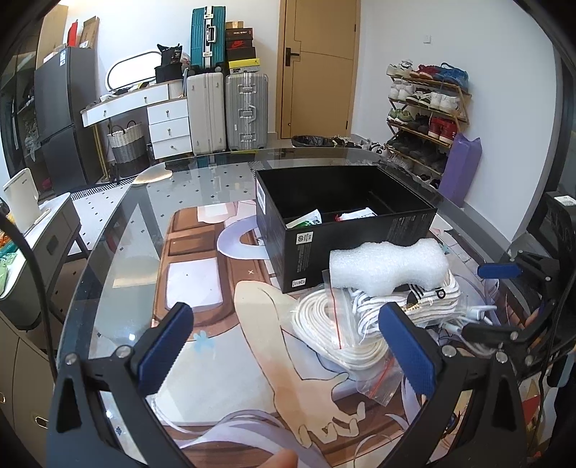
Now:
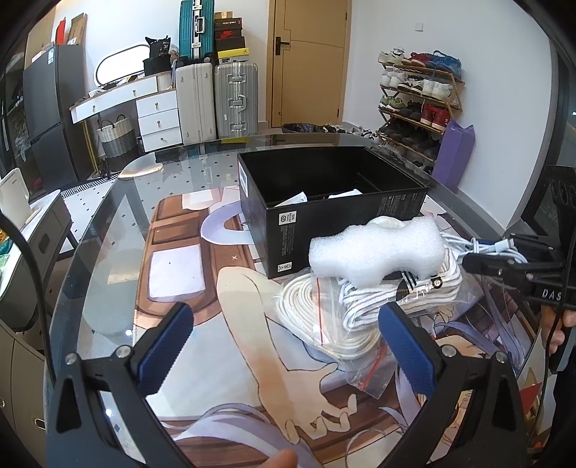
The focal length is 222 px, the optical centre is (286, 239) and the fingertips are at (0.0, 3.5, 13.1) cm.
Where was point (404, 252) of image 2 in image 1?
[413, 265]
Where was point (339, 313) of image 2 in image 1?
[351, 327]
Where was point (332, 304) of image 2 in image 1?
[345, 319]
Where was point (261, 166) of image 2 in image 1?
[279, 184]
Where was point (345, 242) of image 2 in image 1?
[361, 255]
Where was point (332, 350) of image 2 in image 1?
[344, 361]
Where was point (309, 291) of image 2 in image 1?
[324, 306]
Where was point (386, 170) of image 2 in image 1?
[397, 190]
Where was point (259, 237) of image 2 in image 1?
[275, 253]
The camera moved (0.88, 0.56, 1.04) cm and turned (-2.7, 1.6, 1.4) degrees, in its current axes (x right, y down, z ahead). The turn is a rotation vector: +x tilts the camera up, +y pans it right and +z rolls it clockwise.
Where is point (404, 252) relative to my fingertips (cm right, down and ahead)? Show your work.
Same point in image 1: (413, 265)
Lens distortion: too large to triangulate
Depth by eye ≈ 12.4 cm
Right of the camera ≈ 7.4 cm
Down from the camera ≈ 0.8 cm
From the fingertips = (right, down, depth) - fingertips = (7.4, 0.8, 12.4) - (0.0, 3.5, 13.1) = (7.4, -2.7, -0.7) cm
Between the fingers? no
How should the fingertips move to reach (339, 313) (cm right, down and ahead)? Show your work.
Same point in image 1: (351, 327)
Lens distortion: small
With the camera's turn undone = (351, 327) rotated by (2.7, -1.6, -1.4) degrees = (345, 313)
Parallax in x = 345 - 339 = 6 px, too small to triangulate
Depth by eye ≈ 13.6 cm
Right of the camera ≈ 3.5 cm
Down from the camera ≈ 4.8 cm
From the fingertips = (right, down, depth) - fingertips = (3.5, 4.8, 13.6) - (0.0, 3.5, 13.1) = (3.5, 1.3, 0.5) cm
Between the fingers? maybe
